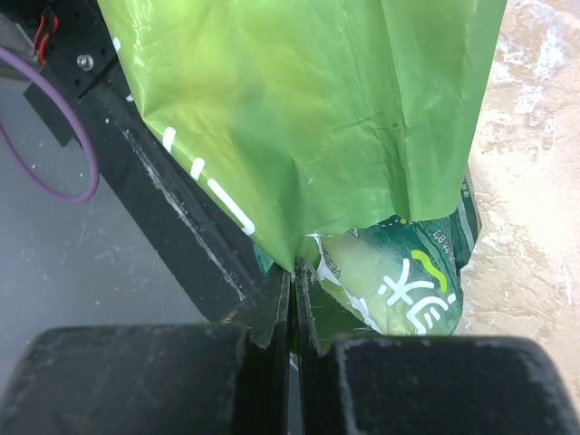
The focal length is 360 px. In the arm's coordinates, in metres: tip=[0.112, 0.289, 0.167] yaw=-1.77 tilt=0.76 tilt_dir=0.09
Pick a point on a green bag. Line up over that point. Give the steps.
Green bag: at (321, 117)
Spot straight below the gripper: (344, 217)
Offset right in the picture ≈ 0.013 m, ignoring height (the point only appears left of the landing spot because of the viewpoint)
Offset up in the picture ≈ 0.058 m
Picture right, in the arm's axes = (cos(yaw), sin(yaw)) = (cos(-1.77), sin(-1.77)) = (-0.198, -0.980)
Picture up, in the arm's axes = (-sin(yaw), cos(yaw)) = (0.980, -0.198)
Move = offset right × picture right + offset up × picture up = 0.013 × (-0.198, -0.980) + 0.058 × (0.980, -0.198) = (0.054, -0.024) m
New position = tip + move = (0.112, 0.289) + (0.054, -0.024) = (0.166, 0.265) m
Distance to move = √(0.054² + (-0.024)²) = 0.059 m
Lined up already (within 0.02 m)? 0.059 ≥ 0.02, so no
